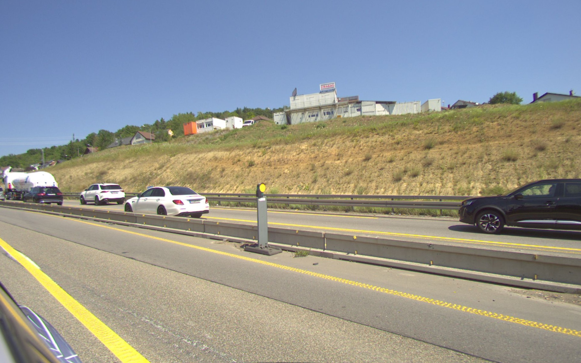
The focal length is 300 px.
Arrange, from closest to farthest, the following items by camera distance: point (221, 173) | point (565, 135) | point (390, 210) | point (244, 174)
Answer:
point (390, 210) < point (565, 135) < point (244, 174) < point (221, 173)

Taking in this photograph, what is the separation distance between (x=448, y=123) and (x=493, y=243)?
17.7m

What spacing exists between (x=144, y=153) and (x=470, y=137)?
48.8 meters

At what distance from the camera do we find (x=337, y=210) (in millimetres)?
15696

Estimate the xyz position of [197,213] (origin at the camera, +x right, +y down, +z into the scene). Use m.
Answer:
(-3.48, 1.25, 11.88)

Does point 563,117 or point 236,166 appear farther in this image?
point 236,166

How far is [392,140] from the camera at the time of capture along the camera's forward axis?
23.3m

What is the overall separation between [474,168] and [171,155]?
39820mm

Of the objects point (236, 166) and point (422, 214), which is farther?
point (236, 166)

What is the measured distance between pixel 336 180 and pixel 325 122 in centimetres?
2859

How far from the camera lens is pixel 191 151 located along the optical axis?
44116 mm

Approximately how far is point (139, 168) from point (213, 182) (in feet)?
72.8

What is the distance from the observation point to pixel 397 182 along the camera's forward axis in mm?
18641

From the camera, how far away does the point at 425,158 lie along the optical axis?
19.6 meters

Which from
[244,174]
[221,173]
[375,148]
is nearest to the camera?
[375,148]

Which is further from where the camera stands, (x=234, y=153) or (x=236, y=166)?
(x=234, y=153)

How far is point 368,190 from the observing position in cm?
1915

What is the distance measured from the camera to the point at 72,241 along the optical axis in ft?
27.2

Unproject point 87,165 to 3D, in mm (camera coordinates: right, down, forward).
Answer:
(-43007, -3186, 65407)

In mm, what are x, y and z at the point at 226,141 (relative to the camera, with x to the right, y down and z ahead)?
(-10356, -6665, 52744)

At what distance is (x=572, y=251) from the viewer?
246 inches

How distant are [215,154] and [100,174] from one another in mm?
26611

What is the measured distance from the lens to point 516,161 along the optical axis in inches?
639
